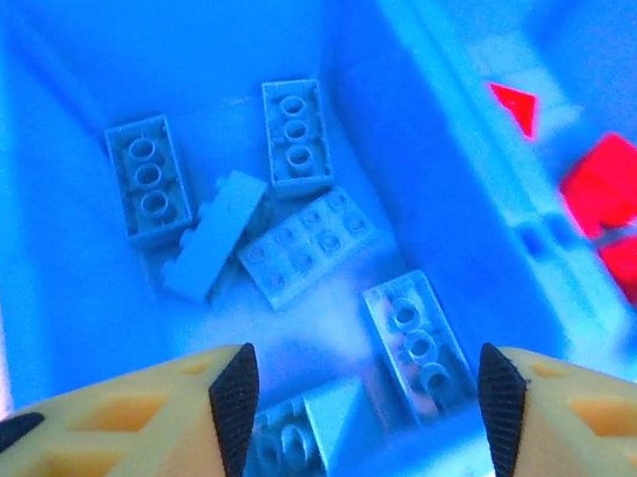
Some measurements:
For the light blue brick at (x=426, y=361) to get to the light blue lego at (x=319, y=237), it must be dragged across the image to the left.
Vertical direction of the light blue brick at (x=426, y=361) from the light blue lego at (x=319, y=237) in the frame: down
